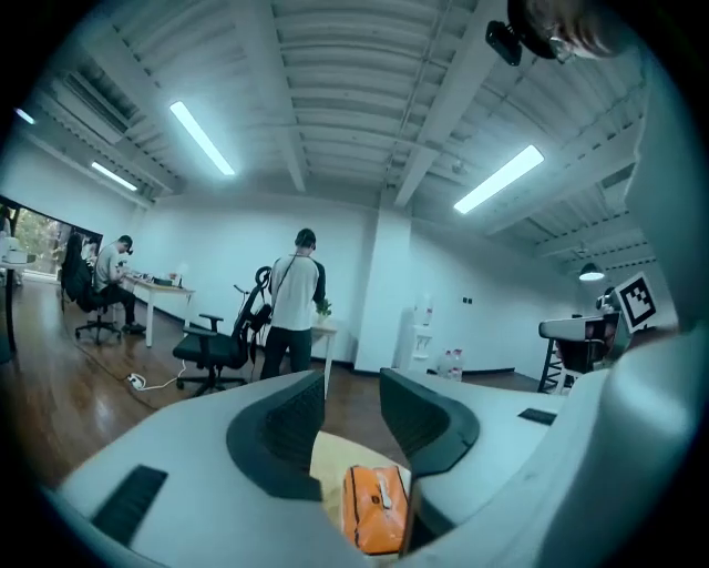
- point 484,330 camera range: 2.55 meters.
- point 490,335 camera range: 2.55 meters.
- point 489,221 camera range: 2.46 meters.
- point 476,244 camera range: 2.61 meters.
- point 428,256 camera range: 2.55 meters.
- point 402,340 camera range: 2.42 meters.
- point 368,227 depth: 2.53 meters.
